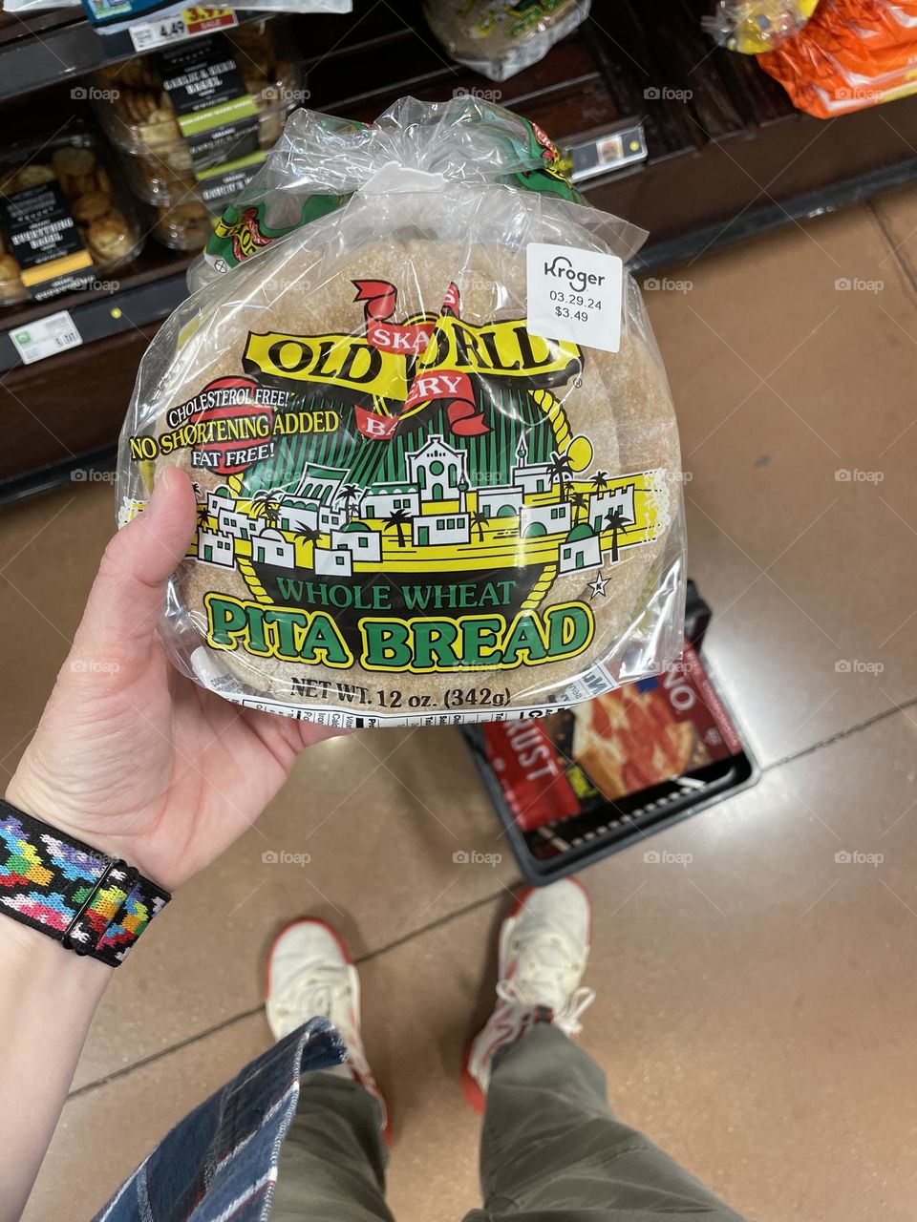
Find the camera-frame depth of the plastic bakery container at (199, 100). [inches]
33.1
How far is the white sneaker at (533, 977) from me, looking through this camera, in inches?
41.4
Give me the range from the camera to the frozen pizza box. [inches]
43.1
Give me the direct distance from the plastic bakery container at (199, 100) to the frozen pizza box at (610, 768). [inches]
28.6
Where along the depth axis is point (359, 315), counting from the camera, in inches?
24.2
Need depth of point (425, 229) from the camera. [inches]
25.2
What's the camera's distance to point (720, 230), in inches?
47.3
